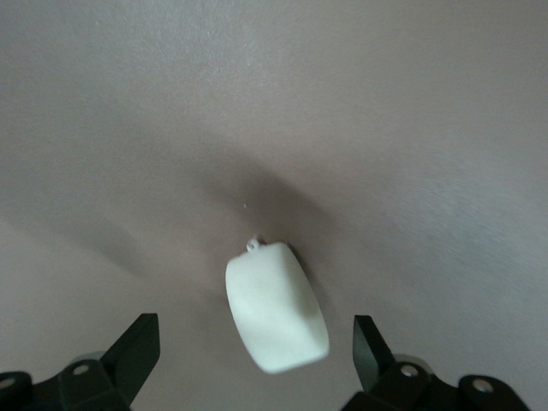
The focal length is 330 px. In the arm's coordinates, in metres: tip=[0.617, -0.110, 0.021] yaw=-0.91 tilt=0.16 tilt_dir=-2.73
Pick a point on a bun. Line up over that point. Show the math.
Bun: pixel (276, 307)
Going straight down, the gripper lands at: (255, 334)
Offset right in the image: about 0.010 m
Offset up in the image: about 0.016 m
Image right, in the arm's axes = (cos(yaw), sin(yaw)) = (cos(-0.91), sin(-0.91)) = (0.614, -0.790)
Image up, in the arm's axes = (-sin(yaw), cos(yaw)) = (0.790, 0.614)
Move = offset right * image right + offset up * image up = 0.010 * (0.614, -0.790) + 0.016 * (0.790, 0.614) = (0.019, 0.002) m
New position = tip + move = (0.617, -0.110) + (0.019, 0.002) = (0.636, -0.108) m
Length of the move = sqrt(0.019^2 + 0.002^2) = 0.019 m
Lined up to begin with (within 0.02 m)? 0.019 < 0.02, so yes
